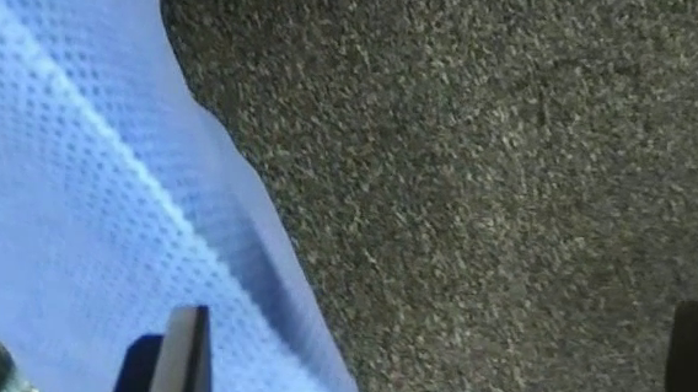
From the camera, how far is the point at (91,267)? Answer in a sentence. The point at (91,267) appears at a camera distance of 205 mm.
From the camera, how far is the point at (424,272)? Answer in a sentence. The point at (424,272) appears at a camera distance of 1086 mm.
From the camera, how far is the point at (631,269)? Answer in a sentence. The point at (631,269) appears at a camera distance of 1176 mm.
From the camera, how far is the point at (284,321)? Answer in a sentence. The point at (284,321) appears at a camera distance of 184 mm.
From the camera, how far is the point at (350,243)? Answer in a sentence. The point at (350,243) appears at a camera distance of 1044 mm.
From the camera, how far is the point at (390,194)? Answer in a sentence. The point at (390,194) appears at a camera distance of 1037 mm.
